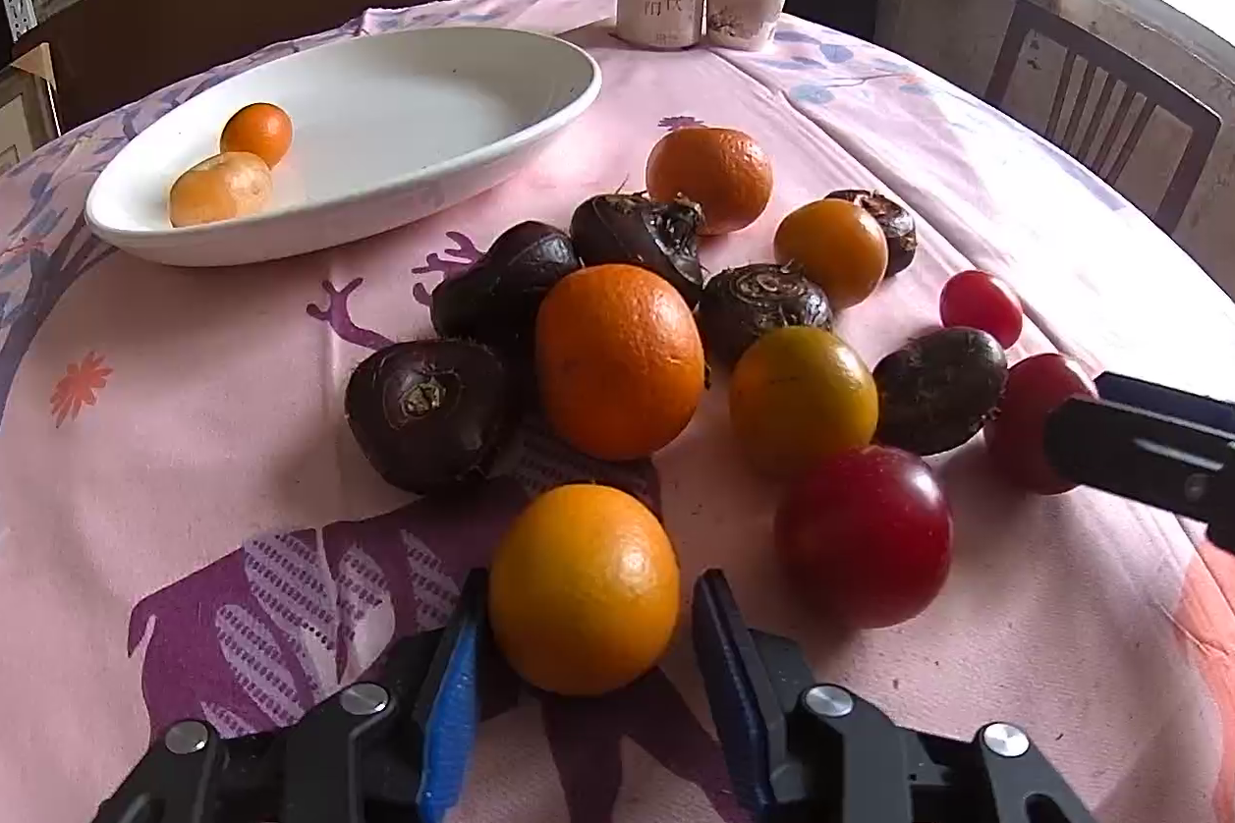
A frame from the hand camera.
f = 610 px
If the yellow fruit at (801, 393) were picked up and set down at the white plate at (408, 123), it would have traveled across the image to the left.
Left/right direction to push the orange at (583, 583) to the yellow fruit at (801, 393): right.
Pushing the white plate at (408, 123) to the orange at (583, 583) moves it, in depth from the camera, closer
